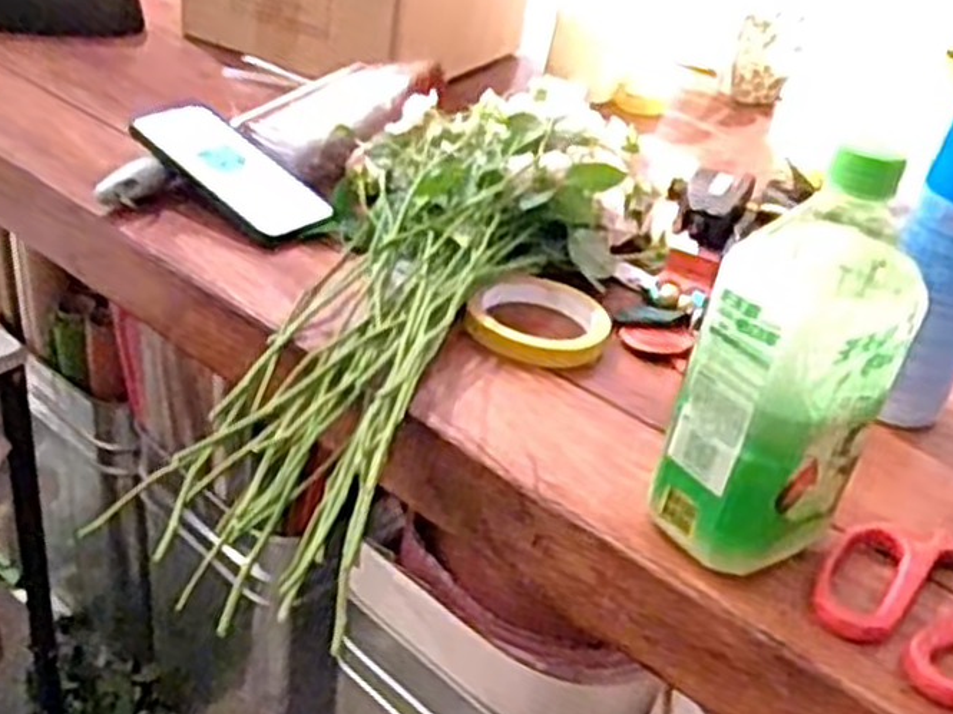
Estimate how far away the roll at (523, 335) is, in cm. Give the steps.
Edge pixels: (468, 301), (608, 343)
True span ≈ 9.7 cm
Span in pixels = √((608 − 468)² + (343 − 301)²) = 146 px
Focal length ≈ 1080 px
Distance = focal length × true span ÷ span in pixels = 1080 × 9.7 ÷ 146 = 71.8 cm
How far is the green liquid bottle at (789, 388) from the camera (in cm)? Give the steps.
Edge pixels: (890, 151), (700, 565)
True span ≈ 22.0 cm
Span in pixels = √((890 − 700)² + (565 − 151)²) = 456 px
Distance = focal length × true span ÷ span in pixels = 1080 × 22.0 ÷ 456 = 52.1 cm
